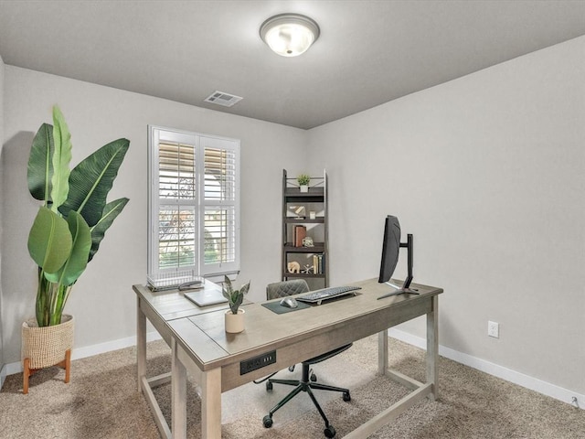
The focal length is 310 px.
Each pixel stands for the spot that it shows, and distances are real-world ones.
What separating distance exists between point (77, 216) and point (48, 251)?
0.28 metres

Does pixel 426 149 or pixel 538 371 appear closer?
pixel 538 371

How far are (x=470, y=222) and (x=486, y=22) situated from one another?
1.57 meters

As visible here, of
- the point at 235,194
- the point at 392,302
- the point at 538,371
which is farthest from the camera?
the point at 235,194

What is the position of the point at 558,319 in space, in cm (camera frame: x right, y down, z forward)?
(198, 74, 234)

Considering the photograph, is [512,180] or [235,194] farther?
[235,194]

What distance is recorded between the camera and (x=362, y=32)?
213 cm

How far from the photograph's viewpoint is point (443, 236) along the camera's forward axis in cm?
302

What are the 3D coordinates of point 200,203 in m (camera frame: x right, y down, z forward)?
(-1.06, -0.18, 3.62)

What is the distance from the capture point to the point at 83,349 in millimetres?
2979

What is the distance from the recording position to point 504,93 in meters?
2.59

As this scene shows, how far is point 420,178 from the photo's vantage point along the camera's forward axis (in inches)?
126

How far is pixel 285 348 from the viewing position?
152 cm

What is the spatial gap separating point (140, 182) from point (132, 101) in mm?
826

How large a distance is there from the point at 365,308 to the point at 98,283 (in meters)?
2.60

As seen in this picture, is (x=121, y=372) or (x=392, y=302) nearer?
(x=392, y=302)

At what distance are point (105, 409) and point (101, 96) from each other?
270cm

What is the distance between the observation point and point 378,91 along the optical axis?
3168 mm

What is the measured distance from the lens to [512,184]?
2.56 meters

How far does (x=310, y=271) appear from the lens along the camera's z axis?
4094mm

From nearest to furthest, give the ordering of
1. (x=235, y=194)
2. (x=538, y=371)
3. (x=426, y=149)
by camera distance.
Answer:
(x=538, y=371) < (x=426, y=149) < (x=235, y=194)

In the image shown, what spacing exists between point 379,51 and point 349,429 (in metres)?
2.65

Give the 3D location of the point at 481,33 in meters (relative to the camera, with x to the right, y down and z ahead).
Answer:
(1.29, -1.27, 2.15)
